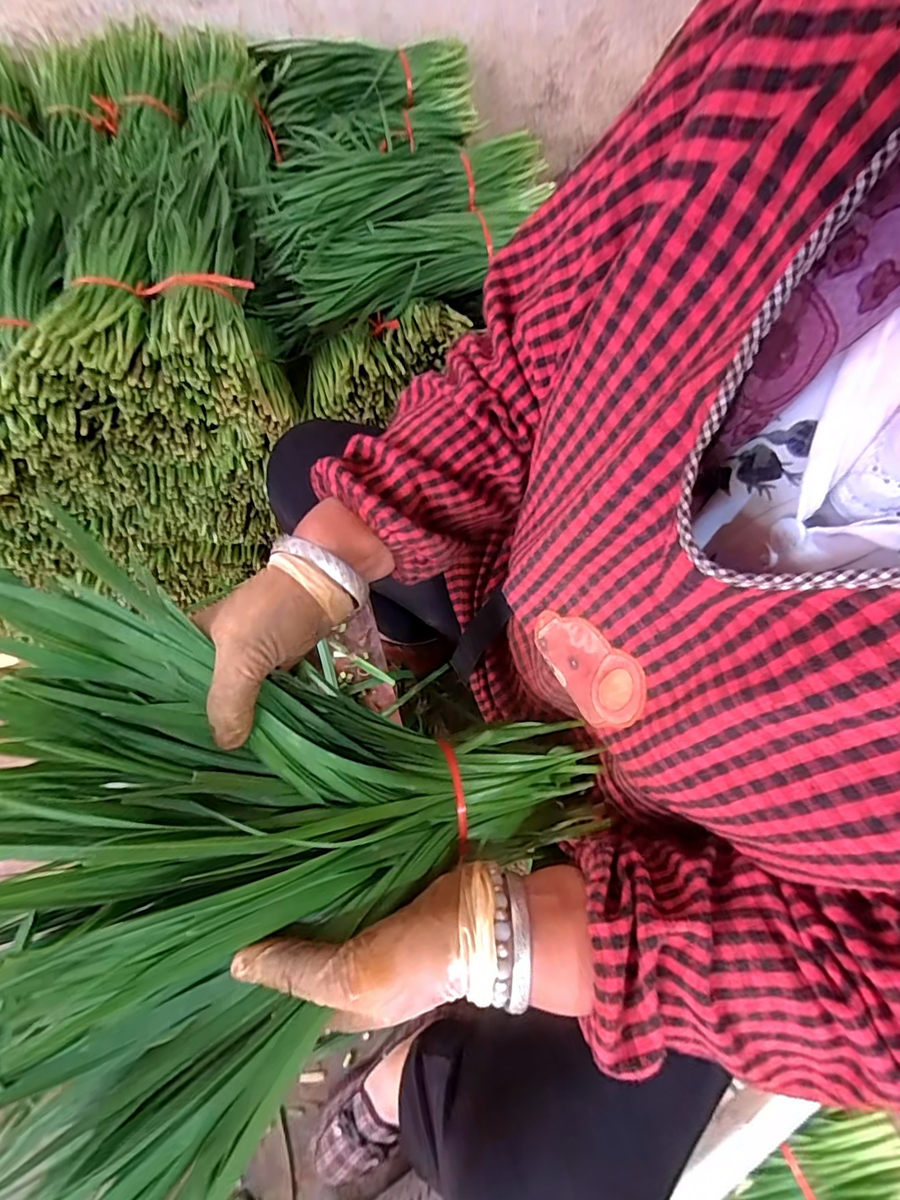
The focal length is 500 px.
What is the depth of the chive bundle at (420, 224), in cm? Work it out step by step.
Edge pixels: (259, 265), (552, 183)
Physical span: about 36.7 cm
Apparent span = sqrt((552 - 259)^2 + (265 - 183)^2) = 304 px
Depth = focal length * physical span / apparent span = 500 * 36.7 / 304 = 60.4 cm
